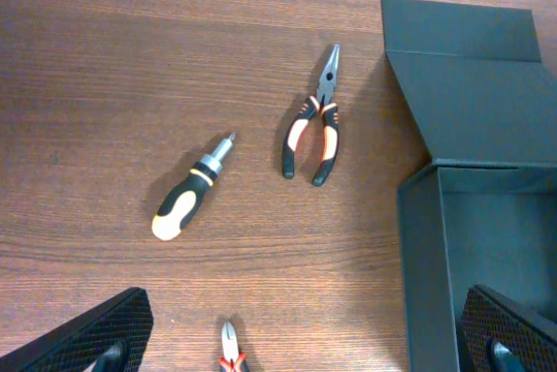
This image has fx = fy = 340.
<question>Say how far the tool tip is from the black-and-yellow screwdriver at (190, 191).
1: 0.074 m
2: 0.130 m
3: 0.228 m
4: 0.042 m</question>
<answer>3</answer>
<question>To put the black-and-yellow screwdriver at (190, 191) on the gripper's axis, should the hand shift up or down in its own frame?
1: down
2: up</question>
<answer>1</answer>
